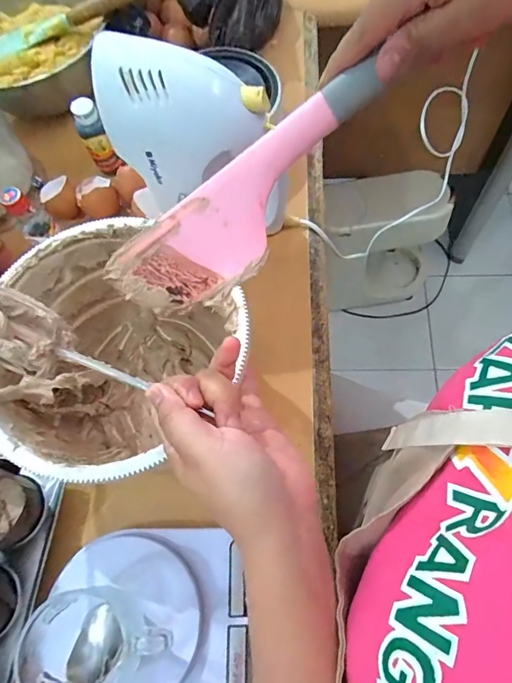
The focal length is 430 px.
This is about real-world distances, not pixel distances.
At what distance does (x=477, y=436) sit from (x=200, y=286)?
0.220m

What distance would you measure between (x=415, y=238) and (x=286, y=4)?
57.6cm

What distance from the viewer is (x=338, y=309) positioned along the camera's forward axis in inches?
48.73

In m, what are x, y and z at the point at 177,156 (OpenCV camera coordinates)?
(-0.064, -0.152, 0.374)

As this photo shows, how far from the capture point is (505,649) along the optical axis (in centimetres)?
16.0

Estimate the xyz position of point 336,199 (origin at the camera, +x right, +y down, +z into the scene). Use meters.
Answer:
(0.179, -0.307, 0.964)

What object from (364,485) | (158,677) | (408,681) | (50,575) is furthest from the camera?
(364,485)

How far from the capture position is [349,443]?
0.528 meters

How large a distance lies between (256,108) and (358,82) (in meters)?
0.110

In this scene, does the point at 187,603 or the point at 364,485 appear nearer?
the point at 187,603

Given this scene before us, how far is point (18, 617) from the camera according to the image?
13.29 inches

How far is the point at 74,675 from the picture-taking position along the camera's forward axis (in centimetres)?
27.5

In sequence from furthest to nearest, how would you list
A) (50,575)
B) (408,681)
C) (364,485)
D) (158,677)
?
(364,485), (50,575), (158,677), (408,681)

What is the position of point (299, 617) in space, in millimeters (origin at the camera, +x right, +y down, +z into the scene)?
(25, 156, 228)

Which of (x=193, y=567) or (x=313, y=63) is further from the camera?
(x=313, y=63)

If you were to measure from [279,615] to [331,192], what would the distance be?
0.889 meters

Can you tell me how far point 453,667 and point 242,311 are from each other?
239 mm

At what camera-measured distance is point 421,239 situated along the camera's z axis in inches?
41.36

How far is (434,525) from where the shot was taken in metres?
0.232

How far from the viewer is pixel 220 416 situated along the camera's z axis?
0.242m

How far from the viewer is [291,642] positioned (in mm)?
229

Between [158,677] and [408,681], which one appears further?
[158,677]

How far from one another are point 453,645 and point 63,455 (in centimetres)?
28.6
